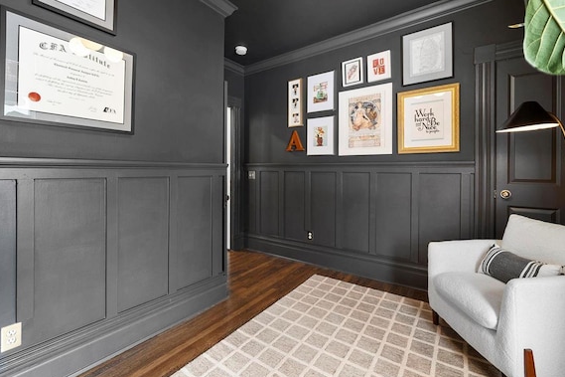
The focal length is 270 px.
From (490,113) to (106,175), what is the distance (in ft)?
10.4

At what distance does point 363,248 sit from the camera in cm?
328

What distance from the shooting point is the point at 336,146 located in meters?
3.47

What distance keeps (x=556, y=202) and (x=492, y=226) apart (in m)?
0.49

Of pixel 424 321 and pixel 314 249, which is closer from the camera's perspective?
pixel 424 321

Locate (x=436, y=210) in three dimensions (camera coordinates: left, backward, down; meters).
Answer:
(-1.57, -2.83, 0.22)

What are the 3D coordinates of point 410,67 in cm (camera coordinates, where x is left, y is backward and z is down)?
(-135, -287, -128)

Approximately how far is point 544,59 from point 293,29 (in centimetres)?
303

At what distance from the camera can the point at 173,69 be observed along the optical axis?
2.18 metres

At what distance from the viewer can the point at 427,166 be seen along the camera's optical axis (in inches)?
112

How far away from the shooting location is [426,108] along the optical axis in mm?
2810

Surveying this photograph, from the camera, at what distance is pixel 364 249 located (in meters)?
3.27

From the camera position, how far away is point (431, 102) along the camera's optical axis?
2.78 m

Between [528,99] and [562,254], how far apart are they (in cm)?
142

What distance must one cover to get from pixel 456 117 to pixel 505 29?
2.71 feet

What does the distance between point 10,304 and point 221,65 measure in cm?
229

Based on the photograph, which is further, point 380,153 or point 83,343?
point 380,153

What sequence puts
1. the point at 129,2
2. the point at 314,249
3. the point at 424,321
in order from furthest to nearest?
the point at 314,249, the point at 424,321, the point at 129,2

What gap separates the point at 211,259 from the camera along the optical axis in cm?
257

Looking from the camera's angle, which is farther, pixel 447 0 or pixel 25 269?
pixel 447 0

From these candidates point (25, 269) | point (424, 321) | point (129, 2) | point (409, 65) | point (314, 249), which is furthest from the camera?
point (314, 249)

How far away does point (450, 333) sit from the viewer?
2066 millimetres

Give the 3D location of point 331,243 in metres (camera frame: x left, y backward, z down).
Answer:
(-0.61, -3.51, 0.69)
